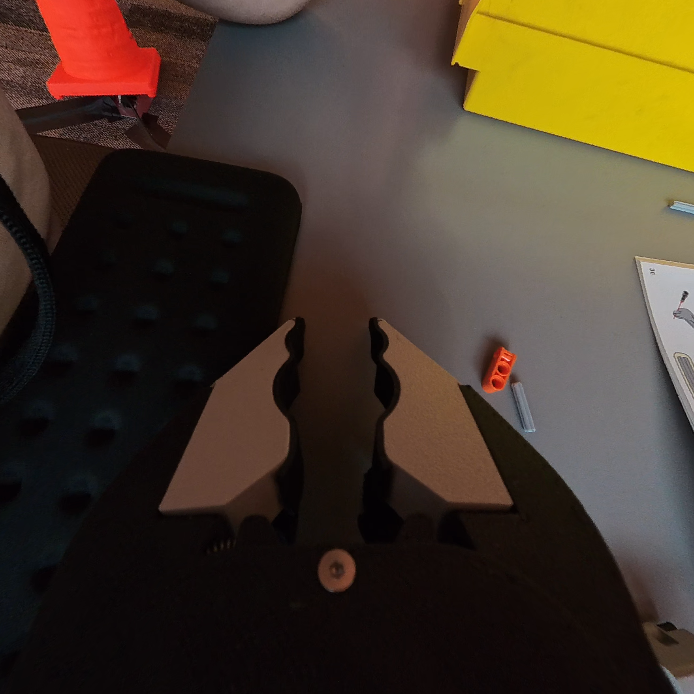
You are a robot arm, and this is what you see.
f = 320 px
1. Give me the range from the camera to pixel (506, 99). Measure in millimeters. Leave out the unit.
201
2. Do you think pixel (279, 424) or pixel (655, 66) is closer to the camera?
pixel (279, 424)
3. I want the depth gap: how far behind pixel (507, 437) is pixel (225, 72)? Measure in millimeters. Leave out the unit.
123
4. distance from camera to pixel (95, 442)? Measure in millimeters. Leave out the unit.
111
